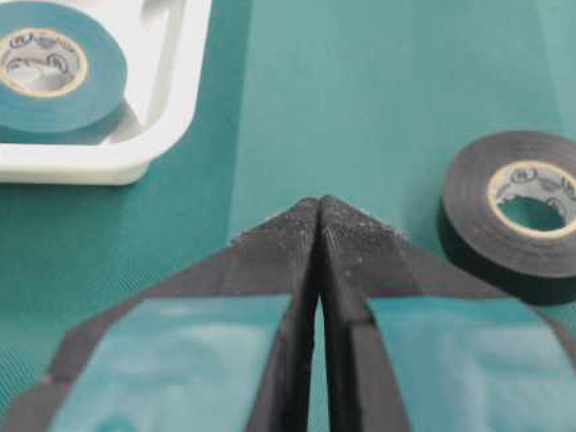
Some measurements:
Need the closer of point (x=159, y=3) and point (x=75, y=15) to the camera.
Point (x=75, y=15).

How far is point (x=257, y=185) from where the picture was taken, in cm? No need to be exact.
Approx. 35 centimeters.

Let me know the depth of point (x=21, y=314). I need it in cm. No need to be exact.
Approx. 31 centimeters.

